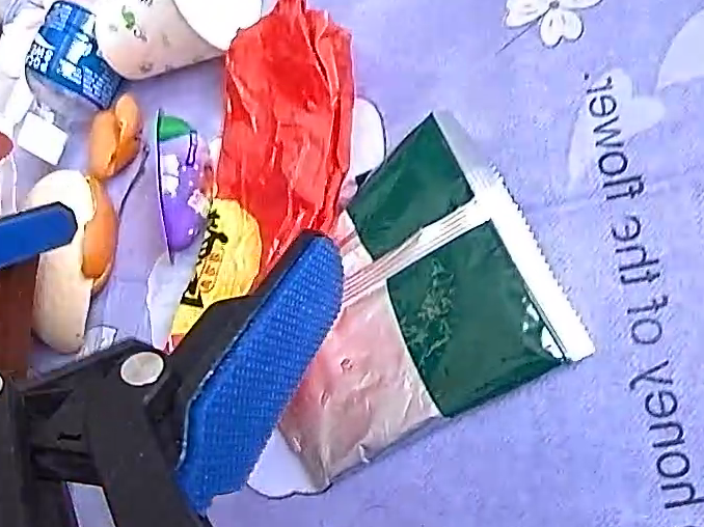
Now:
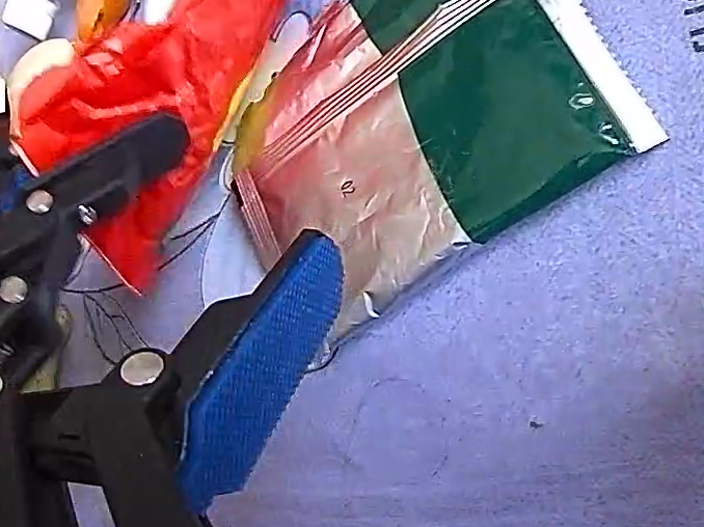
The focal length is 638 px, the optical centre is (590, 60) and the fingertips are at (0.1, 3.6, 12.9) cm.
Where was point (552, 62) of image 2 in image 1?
[510, 287]
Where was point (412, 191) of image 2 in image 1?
[398, 373]
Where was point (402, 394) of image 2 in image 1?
[386, 518]
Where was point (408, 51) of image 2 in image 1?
[395, 262]
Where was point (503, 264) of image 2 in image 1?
[467, 431]
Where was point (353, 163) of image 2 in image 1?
[350, 345]
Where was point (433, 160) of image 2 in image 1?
[414, 350]
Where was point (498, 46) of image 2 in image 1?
[468, 267]
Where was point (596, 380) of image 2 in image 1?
[536, 519]
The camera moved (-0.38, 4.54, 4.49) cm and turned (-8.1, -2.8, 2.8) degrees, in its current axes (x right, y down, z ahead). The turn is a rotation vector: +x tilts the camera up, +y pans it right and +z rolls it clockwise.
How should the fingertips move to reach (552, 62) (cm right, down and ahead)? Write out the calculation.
In image 1: (510, 287)
Lens distortion: too large to triangulate
Depth ~ 16.2 cm
Right of the camera = (x - centre x) * depth / focal length = (552 - 590) * 16.2 / 638 = -1.0 cm
Down from the camera = (y - centre y) * depth / focal length = (62 - 60) * 16.2 / 638 = 0.1 cm
From the fingertips = (right, down, depth) - fingertips = (-1.0, 0.1, 16.2) - (0.1, 3.6, 12.9) = (-1.1, -3.5, 3.3) cm
If I closed now, would that point be between the fingertips? no
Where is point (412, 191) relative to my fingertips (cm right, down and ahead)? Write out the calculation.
In image 1: (398, 373)
Lens distortion: too large to triangulate
Depth ~ 15.8 cm
Right of the camera ~ -4.6 cm
Down from the camera ~ 3.4 cm
From the fingertips = (right, down, depth) - fingertips = (-4.6, 3.4, 15.8) - (0.1, 3.6, 12.9) = (-4.7, -0.2, 2.9) cm
If I closed now, would that point be between the fingertips? no
